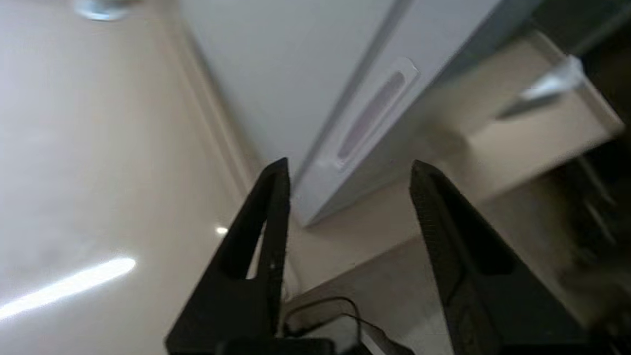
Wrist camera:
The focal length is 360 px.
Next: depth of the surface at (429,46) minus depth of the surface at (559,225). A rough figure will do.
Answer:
-1.82m
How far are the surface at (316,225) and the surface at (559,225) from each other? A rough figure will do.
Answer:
2.09m
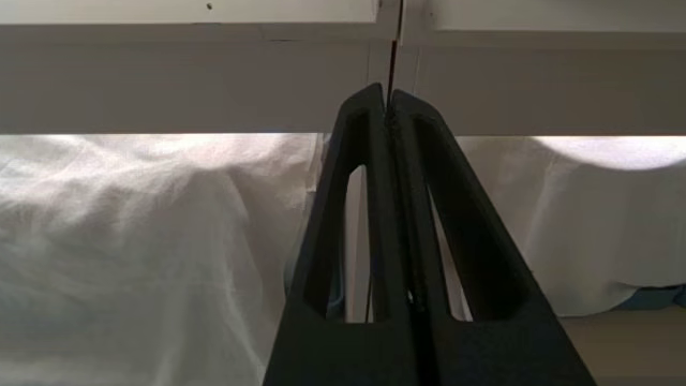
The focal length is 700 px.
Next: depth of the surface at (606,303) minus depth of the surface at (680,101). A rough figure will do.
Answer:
0.35m
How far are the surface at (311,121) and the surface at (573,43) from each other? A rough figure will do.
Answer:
0.18m
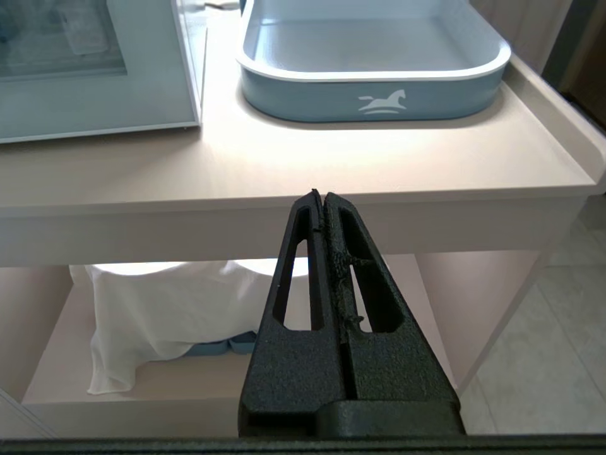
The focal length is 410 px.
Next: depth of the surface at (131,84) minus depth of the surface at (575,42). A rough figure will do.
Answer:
-1.69m
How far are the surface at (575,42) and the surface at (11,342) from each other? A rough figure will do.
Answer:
2.62m
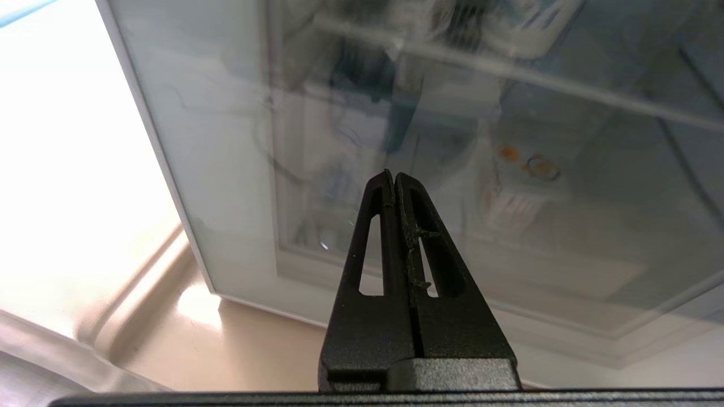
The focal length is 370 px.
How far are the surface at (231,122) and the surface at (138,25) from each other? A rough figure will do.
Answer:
0.05m
